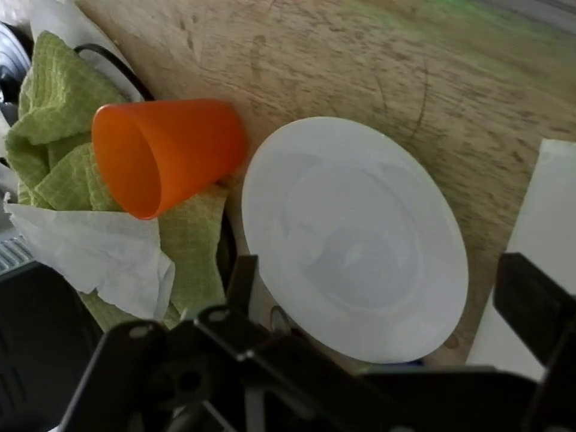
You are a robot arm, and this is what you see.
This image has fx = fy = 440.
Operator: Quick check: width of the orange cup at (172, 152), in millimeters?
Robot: 68 millimeters
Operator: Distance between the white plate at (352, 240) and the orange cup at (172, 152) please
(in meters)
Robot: 0.126 meters
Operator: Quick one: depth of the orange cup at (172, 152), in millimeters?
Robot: 265 millimeters
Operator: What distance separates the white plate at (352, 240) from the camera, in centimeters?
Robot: 28.7 centimeters
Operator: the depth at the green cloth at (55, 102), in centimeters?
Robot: 38.9 centimeters
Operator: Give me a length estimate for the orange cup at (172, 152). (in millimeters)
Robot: 105 millimeters
